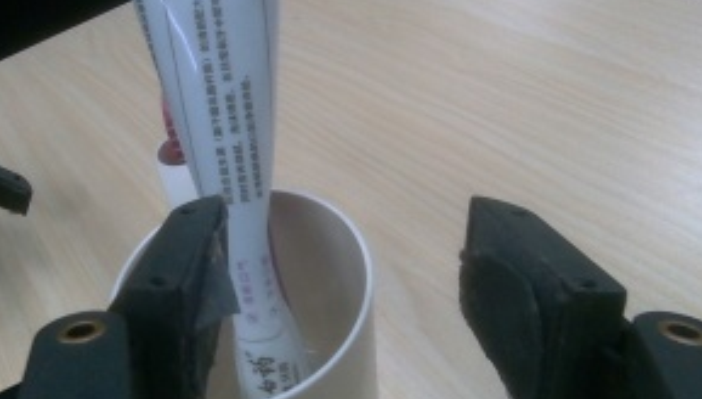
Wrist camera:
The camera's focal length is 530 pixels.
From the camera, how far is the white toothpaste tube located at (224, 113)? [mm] Roughly 128 mm from the viewpoint.
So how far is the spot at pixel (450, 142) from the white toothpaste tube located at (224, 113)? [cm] Straight line: 22.0 cm.
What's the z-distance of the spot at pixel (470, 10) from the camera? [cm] Depth: 43.7 cm.
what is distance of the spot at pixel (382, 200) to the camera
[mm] It's roughly 300 mm from the lens.
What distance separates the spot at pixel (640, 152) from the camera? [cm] 30.8 cm or so.
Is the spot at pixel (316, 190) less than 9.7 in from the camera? no
